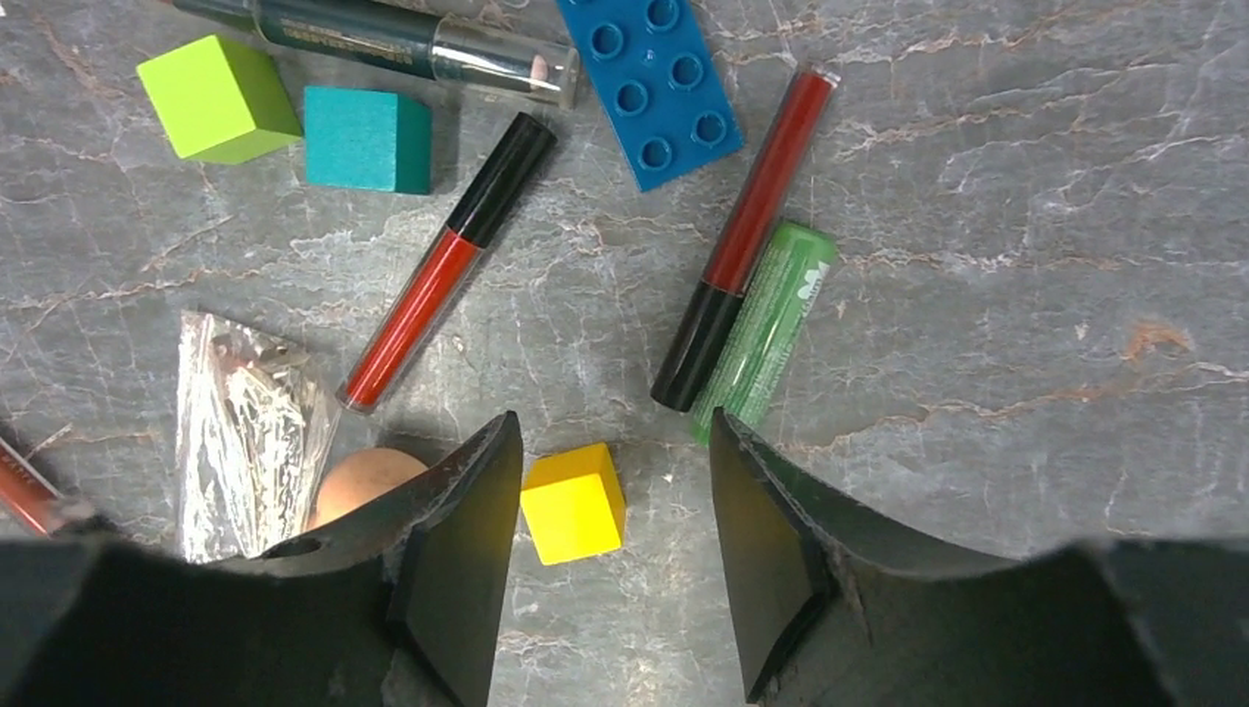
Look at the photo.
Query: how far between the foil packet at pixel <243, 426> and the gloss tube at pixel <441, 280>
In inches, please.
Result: approx 3.3 in
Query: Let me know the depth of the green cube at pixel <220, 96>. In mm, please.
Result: 165 mm, roughly.
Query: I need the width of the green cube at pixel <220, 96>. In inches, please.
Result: It measures about 1.3 in.
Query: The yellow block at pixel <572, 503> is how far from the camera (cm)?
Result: 18.4 cm, roughly.
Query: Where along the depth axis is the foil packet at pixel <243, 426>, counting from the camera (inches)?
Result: 8.0 in.
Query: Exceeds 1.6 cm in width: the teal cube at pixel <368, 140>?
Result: yes
